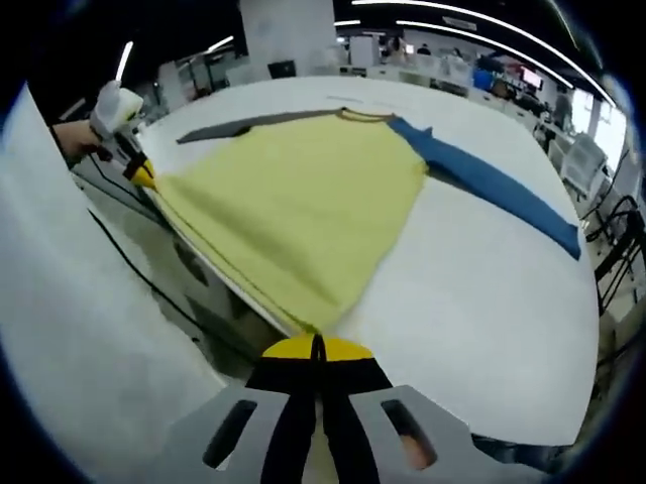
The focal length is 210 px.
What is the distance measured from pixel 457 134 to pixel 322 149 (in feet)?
0.991

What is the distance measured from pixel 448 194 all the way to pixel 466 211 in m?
0.032

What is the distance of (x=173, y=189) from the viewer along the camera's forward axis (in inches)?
10.43

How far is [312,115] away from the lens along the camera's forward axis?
433 millimetres

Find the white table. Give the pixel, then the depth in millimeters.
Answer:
(485, 303), 129 millimeters

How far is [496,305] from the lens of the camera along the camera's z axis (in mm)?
125

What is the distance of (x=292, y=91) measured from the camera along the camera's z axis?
719 mm

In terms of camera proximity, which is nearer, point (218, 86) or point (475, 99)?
point (475, 99)

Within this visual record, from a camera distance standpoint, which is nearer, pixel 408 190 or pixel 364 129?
pixel 408 190

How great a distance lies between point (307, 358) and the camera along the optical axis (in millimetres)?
86

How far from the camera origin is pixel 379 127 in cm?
35.2

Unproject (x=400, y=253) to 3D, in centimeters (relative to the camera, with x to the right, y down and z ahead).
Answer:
(6.7, 0.9, 17.0)

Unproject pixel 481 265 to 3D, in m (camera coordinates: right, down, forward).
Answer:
(0.145, 0.020, 0.151)

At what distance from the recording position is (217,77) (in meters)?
3.942

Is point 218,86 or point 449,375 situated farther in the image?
point 218,86

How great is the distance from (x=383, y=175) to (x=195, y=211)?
0.759 ft

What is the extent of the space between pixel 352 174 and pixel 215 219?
0.550 feet

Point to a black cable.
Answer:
[123, 254]

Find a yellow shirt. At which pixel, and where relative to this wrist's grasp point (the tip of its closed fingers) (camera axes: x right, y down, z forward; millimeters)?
(293, 202), offset (-39, -98, 95)

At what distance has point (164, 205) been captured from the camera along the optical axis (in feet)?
0.793
